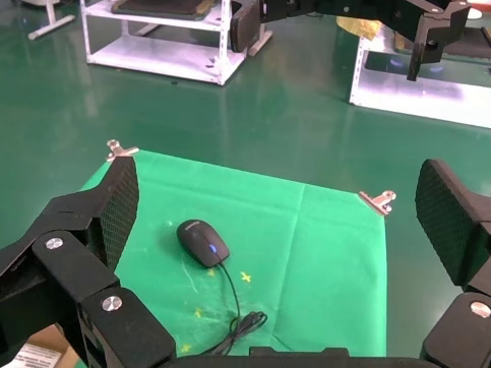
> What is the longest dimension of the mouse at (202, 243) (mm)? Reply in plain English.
The real-world length of the mouse at (202, 243) comes to approximately 90 millimeters.
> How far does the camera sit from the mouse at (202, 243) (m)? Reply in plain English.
Looking through the camera, the mouse at (202, 243) is about 0.718 meters away.
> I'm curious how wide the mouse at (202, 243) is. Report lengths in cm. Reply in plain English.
For the mouse at (202, 243), the width is 5.5 centimeters.
